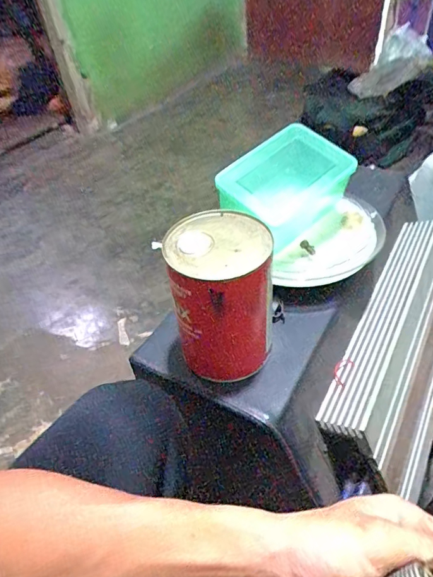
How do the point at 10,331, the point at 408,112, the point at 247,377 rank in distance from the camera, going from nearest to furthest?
the point at 247,377, the point at 10,331, the point at 408,112

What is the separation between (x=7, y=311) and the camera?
1.178 metres

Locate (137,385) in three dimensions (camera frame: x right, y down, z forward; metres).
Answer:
(-0.075, 0.092, 0.396)

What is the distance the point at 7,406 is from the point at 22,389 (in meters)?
0.047

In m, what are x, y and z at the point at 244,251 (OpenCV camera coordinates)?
(0.024, -0.032, 0.363)

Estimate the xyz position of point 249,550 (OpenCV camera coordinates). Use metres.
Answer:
(0.019, 0.150, 0.238)

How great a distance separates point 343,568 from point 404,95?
1507 millimetres

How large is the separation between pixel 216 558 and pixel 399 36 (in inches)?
72.17

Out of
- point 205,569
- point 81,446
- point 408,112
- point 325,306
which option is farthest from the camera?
point 408,112

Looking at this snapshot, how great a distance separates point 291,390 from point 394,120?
4.126ft

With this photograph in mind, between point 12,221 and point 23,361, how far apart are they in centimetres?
74.9

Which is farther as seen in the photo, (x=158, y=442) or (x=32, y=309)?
(x=32, y=309)

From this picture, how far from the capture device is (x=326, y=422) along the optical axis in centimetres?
45.3

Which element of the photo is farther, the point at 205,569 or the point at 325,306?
the point at 325,306

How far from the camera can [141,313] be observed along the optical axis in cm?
107.3

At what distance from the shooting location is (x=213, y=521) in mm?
253

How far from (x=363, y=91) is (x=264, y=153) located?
1.015 metres

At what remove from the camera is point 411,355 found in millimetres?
545

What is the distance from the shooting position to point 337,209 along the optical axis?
1.869ft

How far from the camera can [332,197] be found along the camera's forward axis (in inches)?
20.69

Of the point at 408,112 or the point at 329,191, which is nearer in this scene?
the point at 329,191

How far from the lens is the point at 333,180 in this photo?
20.11 inches

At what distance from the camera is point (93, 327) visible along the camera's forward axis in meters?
1.064
